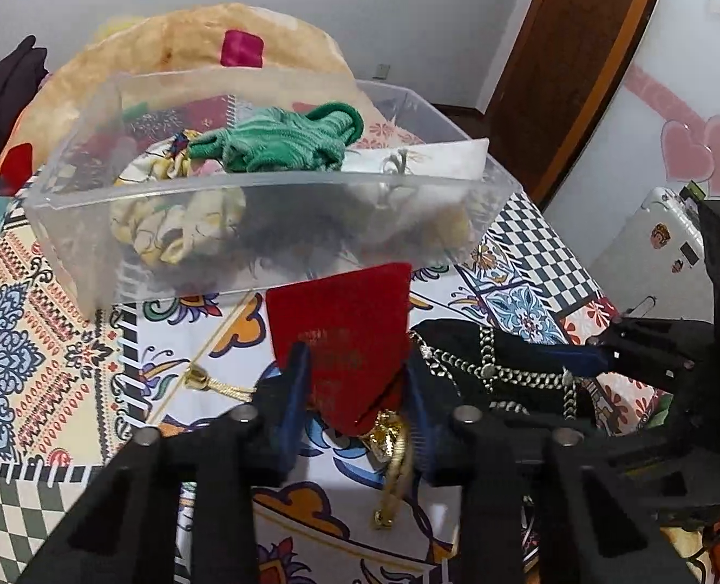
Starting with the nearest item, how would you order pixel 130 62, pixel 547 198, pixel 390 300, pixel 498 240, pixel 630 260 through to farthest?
pixel 390 300, pixel 498 240, pixel 130 62, pixel 630 260, pixel 547 198

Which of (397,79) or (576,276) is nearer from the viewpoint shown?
(576,276)

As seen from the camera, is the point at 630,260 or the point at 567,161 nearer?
the point at 630,260

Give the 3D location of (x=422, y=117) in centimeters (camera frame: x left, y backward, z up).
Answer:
(-5.3, -24.6, 14.5)

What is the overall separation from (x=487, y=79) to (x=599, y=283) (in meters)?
1.80

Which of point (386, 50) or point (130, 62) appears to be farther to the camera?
point (386, 50)

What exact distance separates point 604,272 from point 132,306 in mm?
889

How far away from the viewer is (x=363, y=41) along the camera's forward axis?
1284 millimetres

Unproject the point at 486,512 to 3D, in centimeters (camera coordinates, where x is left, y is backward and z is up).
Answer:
(-2.3, -4.8, -4.1)

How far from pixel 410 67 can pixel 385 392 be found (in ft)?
6.29

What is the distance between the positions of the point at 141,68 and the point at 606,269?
1.08 meters

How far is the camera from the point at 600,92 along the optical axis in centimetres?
75.6

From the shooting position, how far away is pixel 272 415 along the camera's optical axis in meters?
0.08

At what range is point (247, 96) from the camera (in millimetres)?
219

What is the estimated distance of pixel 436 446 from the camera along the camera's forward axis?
72 millimetres

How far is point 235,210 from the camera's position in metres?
0.12

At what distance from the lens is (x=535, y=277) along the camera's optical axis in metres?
0.26

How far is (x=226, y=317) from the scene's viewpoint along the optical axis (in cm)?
15.9

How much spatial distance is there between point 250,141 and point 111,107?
12.3 centimetres

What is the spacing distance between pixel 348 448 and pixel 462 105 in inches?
91.60

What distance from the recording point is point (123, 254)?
0.12 meters

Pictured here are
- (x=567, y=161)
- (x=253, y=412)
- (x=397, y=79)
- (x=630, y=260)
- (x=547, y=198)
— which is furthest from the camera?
(x=397, y=79)

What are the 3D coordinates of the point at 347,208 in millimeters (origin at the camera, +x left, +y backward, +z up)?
(5, -145, 37)
